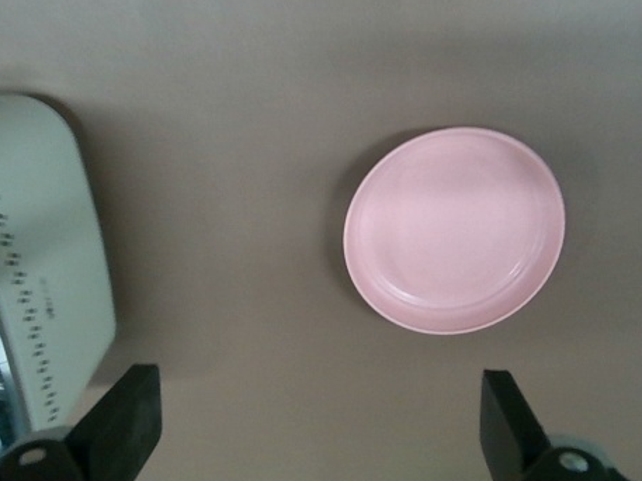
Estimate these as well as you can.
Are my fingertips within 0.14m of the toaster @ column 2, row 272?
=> no
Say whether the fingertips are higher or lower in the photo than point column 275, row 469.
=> higher
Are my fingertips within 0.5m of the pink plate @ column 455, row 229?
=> yes
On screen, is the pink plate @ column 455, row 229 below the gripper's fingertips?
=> no
